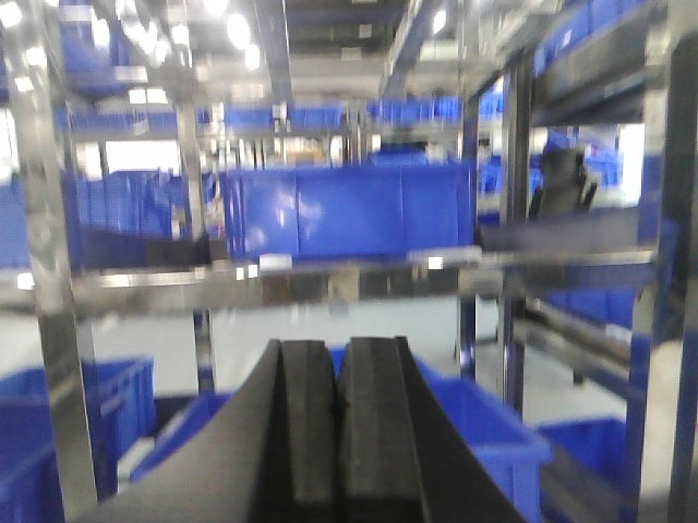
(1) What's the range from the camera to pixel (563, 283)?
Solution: 23.0 inches
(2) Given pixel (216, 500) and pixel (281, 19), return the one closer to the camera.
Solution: Pixel (216, 500)
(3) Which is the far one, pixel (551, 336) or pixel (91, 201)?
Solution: Pixel (551, 336)
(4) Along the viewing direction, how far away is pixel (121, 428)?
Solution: 43.0 inches
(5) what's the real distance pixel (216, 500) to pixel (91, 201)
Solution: 38.6 inches
